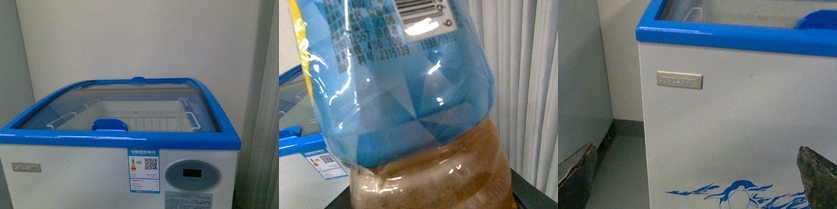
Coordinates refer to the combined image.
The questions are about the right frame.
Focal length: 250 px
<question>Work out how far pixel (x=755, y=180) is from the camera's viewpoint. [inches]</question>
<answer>19</answer>
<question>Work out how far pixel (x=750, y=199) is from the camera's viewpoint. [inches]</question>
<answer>20</answer>
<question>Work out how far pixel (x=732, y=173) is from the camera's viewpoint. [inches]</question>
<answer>19</answer>
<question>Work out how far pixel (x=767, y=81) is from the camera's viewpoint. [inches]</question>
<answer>15</answer>
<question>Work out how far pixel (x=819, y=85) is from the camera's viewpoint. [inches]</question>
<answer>14</answer>
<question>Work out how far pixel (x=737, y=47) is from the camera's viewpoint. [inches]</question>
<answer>14</answer>
